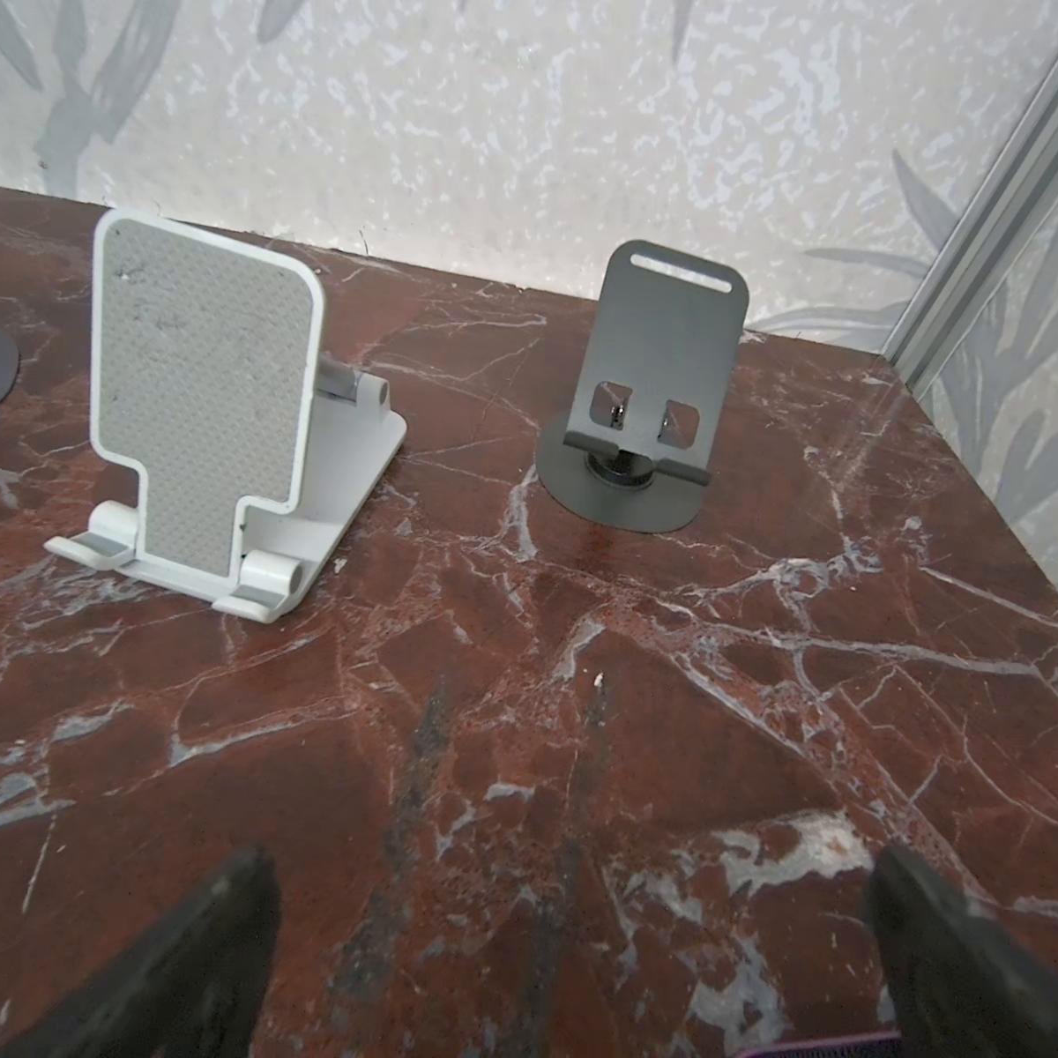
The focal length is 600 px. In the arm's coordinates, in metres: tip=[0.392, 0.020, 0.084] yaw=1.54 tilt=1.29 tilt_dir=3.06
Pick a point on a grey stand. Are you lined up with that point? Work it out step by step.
Grey stand: at (649, 314)
Going straight down, the gripper lands at: (505, 993)
Offset right in the image ≈ 0.035 m
Offset up in the image ≈ 0.193 m
Image right, in the arm's axes = (cos(yaw), sin(yaw)) = (cos(1.54), sin(1.54)) = (0.031, 1.000)
Image up, in the arm's axes = (-sin(yaw), cos(yaw)) = (-1.000, 0.031)
Move = offset right × image right + offset up × image up = 0.035 × (0.031, 1.000) + 0.193 × (-1.000, 0.031) = (-0.192, 0.041) m
Goal = tip + move = (0.392, 0.020) + (-0.192, 0.041) = (0.200, 0.061) m
Distance to move = √((-0.192)² + 0.041²) = 0.196 m
Lined up (within 0.02 m)? 0.196 ≥ 0.02, so no
